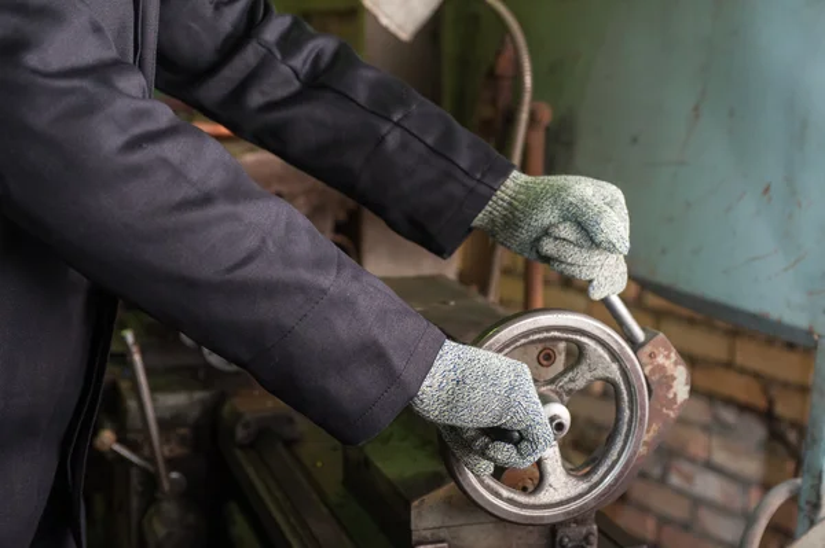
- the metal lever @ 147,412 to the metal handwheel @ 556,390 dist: 0.6 meters.
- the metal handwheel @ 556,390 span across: 0.2 meters.
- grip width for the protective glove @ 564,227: 0.1 meters.
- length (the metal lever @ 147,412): 0.2 meters.
